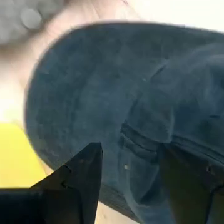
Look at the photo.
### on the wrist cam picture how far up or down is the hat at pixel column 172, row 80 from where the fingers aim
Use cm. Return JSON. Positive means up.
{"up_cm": 3.2}

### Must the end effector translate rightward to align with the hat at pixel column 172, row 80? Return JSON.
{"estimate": true}

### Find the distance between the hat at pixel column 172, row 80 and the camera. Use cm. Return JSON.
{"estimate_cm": 11.6}

